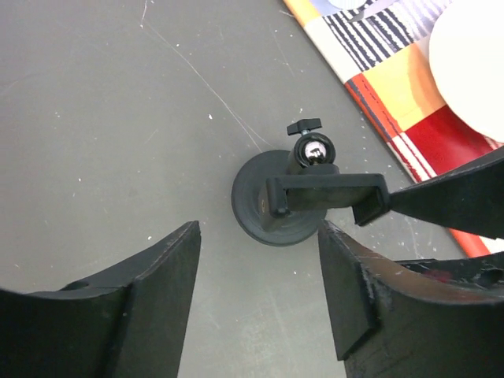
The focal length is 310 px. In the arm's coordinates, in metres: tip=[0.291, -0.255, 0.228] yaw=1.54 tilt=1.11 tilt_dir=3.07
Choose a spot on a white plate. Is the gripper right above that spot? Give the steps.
White plate: at (466, 45)
Where the gripper would land: (244, 249)
Offset right in the picture ≈ 0.278 m
Offset up in the picture ≈ 0.255 m
Picture right, in the arm's axes = (cos(yaw), sin(yaw)) = (cos(1.54), sin(1.54)) = (0.031, 1.000)
Picture up, in the arm's axes = (-sin(yaw), cos(yaw)) = (-1.000, 0.031)
Move = offset right × picture right + offset up × picture up = 0.278 × (0.031, 1.000) + 0.255 × (-1.000, 0.031) = (-0.246, 0.286) m
Target = tip + move = (0.291, -0.255) + (-0.246, 0.286) = (0.045, 0.031) m
Distance to move = √((-0.246)² + 0.286²) = 0.377 m
Lined up (within 0.02 m)? 0.377 ≥ 0.02, so no
